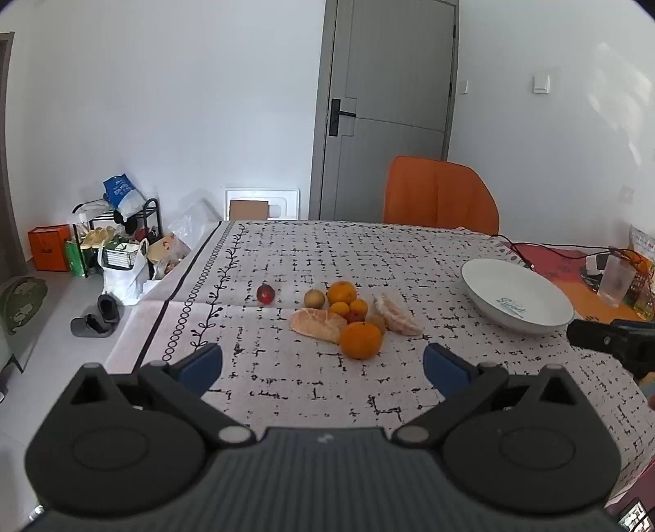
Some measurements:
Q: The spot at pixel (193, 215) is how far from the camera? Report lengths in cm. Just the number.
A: 165.6
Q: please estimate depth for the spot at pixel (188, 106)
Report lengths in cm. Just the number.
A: 151.3
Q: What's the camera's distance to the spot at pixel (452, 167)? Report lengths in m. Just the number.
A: 0.997
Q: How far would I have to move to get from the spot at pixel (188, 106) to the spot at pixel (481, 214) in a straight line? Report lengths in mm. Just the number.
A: 1694
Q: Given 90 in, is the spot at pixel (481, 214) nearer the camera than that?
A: yes
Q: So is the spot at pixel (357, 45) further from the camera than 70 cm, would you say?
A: yes
